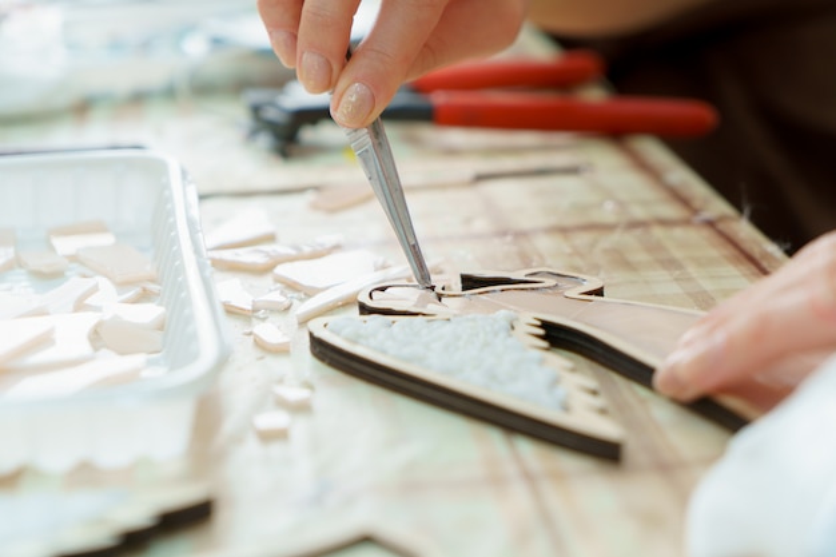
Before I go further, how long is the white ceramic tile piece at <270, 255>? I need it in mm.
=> I'd guess 42 millimetres.
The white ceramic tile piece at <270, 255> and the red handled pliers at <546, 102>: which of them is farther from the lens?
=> Probably the red handled pliers.
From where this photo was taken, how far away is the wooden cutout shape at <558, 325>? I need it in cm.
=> 40.4 centimetres from the camera.
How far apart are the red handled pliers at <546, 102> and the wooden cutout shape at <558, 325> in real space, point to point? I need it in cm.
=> approx 22.4 centimetres
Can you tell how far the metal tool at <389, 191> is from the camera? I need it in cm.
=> The metal tool at <389, 191> sits about 44.1 centimetres away.
